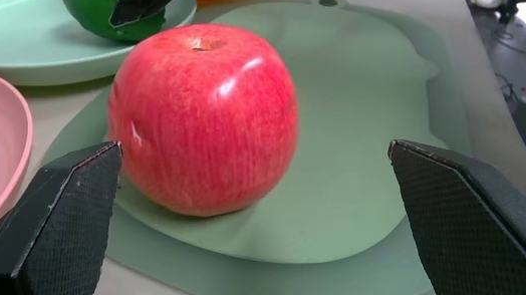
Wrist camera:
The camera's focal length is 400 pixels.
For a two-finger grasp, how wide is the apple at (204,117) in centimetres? About 7.2 cm
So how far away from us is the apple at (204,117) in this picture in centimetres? About 13.2 cm
